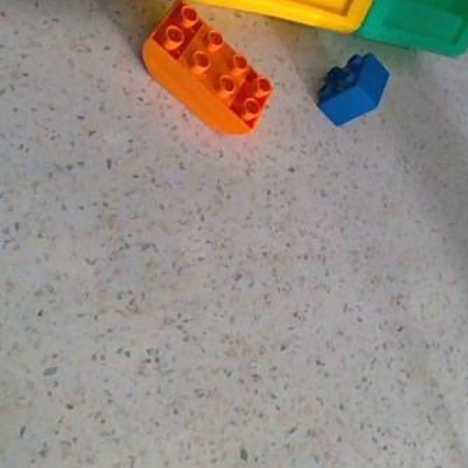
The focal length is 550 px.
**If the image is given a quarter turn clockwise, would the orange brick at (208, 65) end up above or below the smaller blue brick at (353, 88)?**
above

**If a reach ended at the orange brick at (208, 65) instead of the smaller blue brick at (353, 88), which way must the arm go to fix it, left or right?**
right

